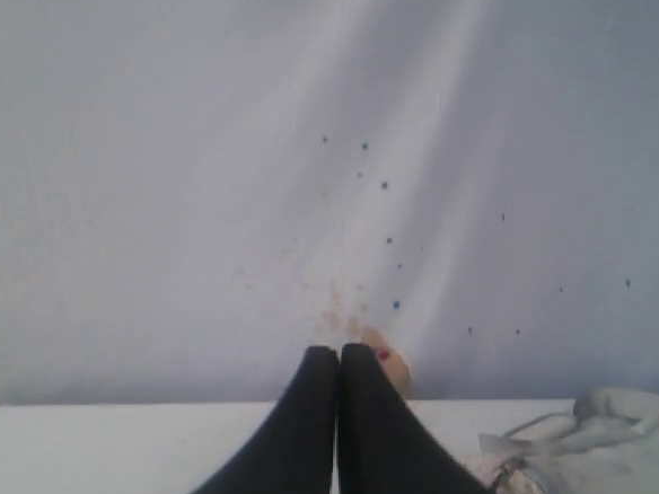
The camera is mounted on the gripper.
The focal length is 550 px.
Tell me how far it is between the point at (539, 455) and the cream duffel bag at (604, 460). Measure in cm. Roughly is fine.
6
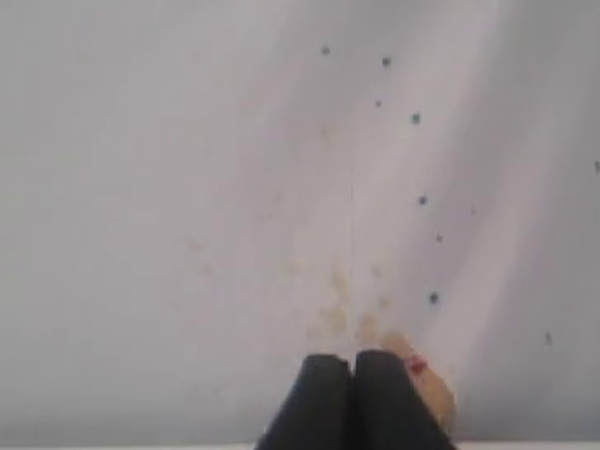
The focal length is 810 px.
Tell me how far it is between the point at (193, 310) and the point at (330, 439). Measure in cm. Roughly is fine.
76
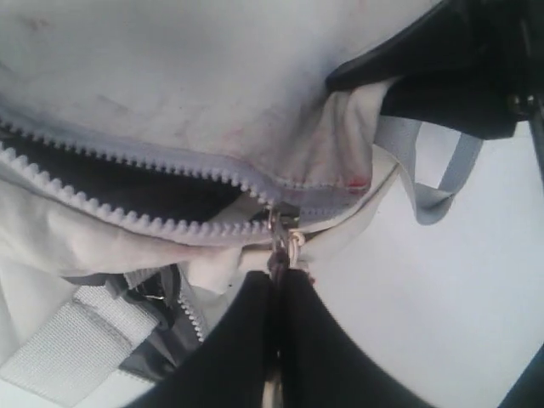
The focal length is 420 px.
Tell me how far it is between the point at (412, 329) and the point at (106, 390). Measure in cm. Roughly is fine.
22
